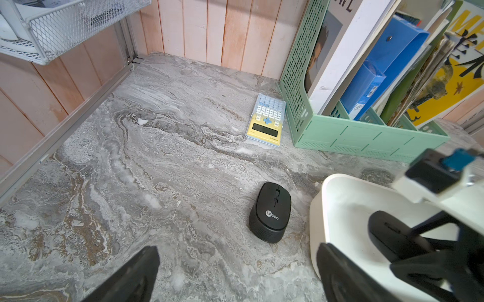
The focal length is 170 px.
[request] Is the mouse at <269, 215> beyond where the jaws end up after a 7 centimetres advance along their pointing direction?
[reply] yes
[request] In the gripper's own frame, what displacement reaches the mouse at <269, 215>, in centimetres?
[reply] In the end effector's own frame, reaching the mouse at <269, 215> takes a move of 4.7 centimetres to the right, 10.0 centimetres down and 12.3 centimetres forward.
